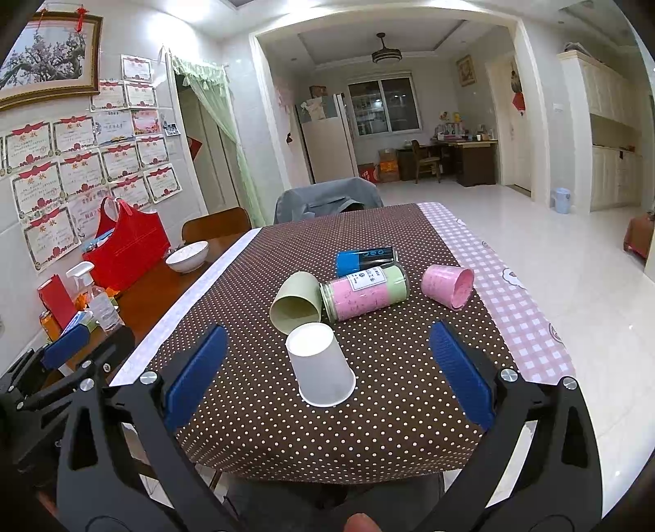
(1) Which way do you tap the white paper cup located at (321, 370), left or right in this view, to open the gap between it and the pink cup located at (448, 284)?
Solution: Left.
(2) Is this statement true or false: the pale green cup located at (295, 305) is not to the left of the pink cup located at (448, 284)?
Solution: False.
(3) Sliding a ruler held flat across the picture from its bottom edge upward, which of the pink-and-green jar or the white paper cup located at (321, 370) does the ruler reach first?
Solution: The white paper cup.
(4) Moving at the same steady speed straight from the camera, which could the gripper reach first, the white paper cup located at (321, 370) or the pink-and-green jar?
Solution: The white paper cup.
